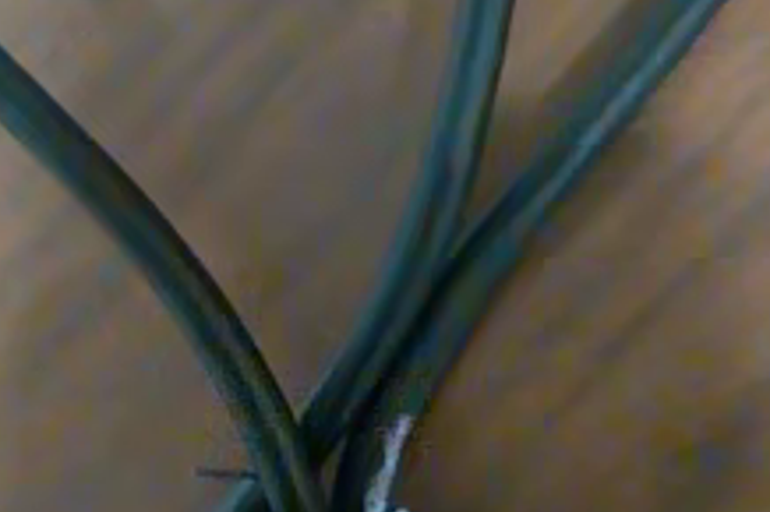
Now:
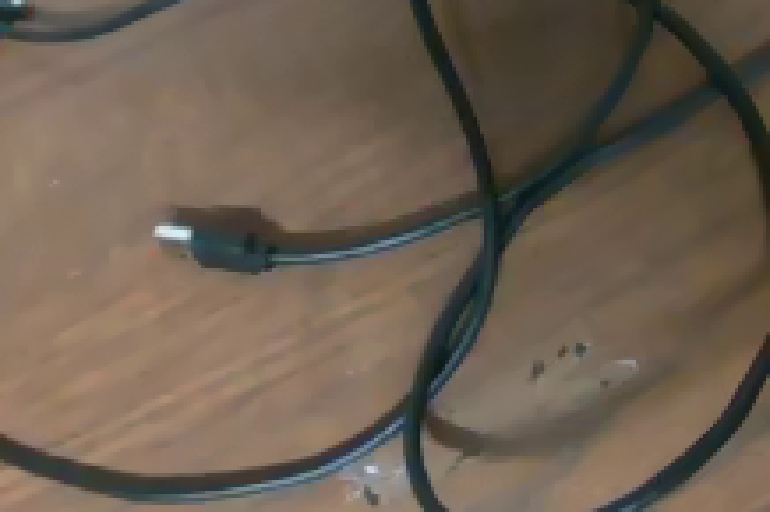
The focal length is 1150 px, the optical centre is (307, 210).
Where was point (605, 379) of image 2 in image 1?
out of view
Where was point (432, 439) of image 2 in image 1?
out of view
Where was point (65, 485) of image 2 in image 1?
out of view
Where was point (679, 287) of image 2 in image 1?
out of view
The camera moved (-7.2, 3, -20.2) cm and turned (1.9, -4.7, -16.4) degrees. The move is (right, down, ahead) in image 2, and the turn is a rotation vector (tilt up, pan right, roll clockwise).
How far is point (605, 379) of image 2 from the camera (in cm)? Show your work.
In image 1: out of view, so can't triangulate
Depth: about 29.1 cm
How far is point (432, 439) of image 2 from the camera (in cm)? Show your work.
In image 1: out of view, so can't triangulate
Depth: about 29.9 cm
